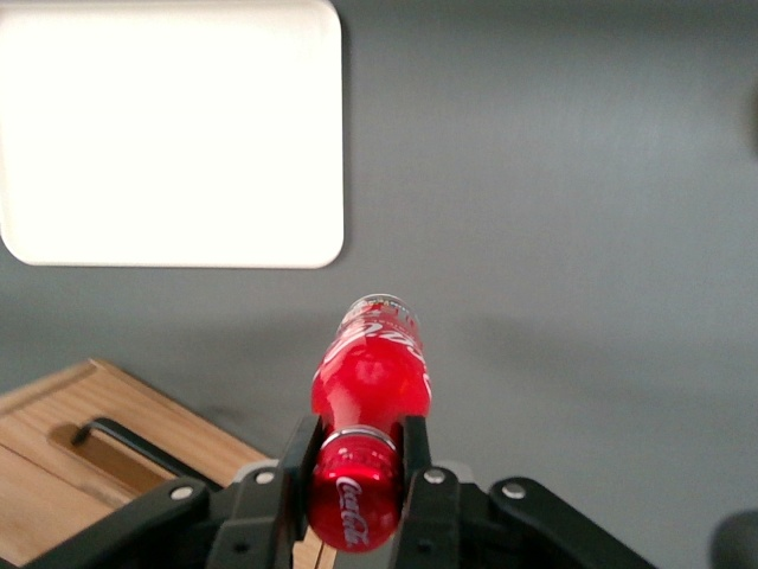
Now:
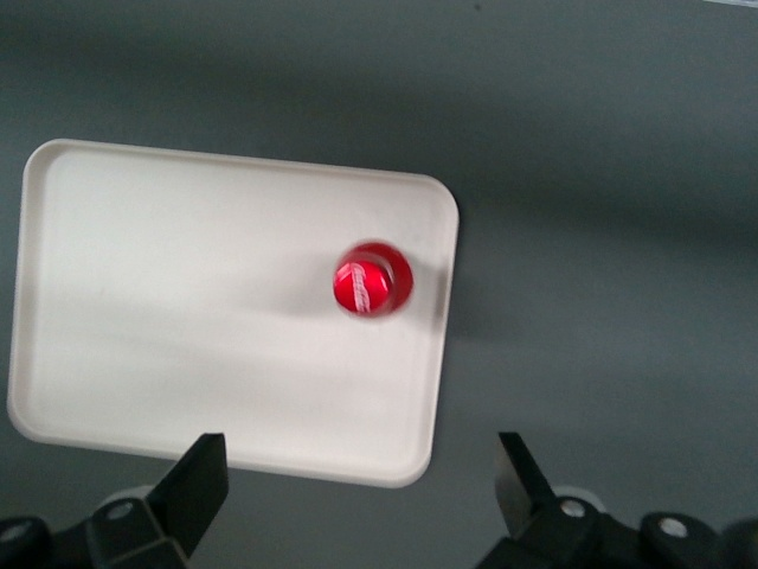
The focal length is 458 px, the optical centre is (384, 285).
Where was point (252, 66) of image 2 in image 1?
out of view
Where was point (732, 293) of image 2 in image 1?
[595, 85]
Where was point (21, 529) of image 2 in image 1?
on the gripper
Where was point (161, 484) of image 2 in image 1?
on the gripper
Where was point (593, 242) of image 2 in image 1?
[468, 50]
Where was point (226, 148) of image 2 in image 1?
out of view
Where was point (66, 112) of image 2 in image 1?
out of view
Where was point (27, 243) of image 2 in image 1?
out of view
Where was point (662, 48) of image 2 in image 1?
out of view
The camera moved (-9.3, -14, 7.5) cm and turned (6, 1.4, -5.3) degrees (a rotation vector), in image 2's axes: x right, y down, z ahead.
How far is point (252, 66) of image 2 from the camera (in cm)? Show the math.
Same point in image 1: out of view, so can't triangulate
Estimated depth ~ 39.9 cm
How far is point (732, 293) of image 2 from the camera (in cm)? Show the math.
Same point in image 1: (595, 85)
Lens distortion: small
Without the rotation = (595, 85) rotated by (-6, -1.4, 5.3) degrees = (589, 160)
Parallax in x = 589 - 732 = -143 px
Pixels from centre = 589 - 384 = 205 px
Depth = (focal length * move right - pixels from centre * move ahead) / parallax = (458 * (-9.3) - 205 * 7.5) / (-143) = (-4259.4 - 1537.5) / (-143) = -5796.9 / (-143) = 40.5 cm
